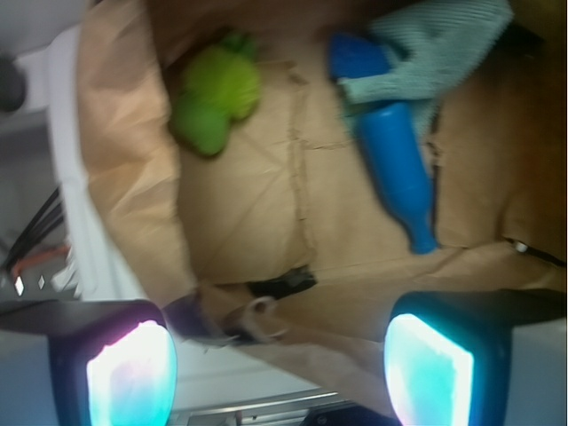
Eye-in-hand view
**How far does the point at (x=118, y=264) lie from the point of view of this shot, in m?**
Roughly 0.209 m.

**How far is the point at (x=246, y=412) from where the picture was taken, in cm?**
Roughly 22.4 cm.

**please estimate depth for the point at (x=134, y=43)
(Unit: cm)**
Roughly 9.5 cm.

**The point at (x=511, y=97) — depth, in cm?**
Roughly 19.9 cm.

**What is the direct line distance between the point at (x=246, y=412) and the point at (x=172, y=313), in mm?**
Roughly 180 mm.

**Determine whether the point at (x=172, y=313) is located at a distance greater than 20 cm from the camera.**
No.

